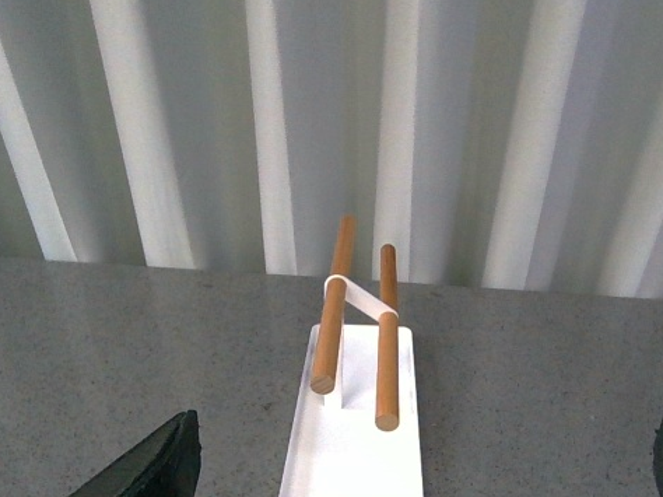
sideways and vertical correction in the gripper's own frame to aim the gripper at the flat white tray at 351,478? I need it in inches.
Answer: Left 0.9in and down 10.1in.
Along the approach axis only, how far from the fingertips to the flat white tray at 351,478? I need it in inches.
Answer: 9.4in.
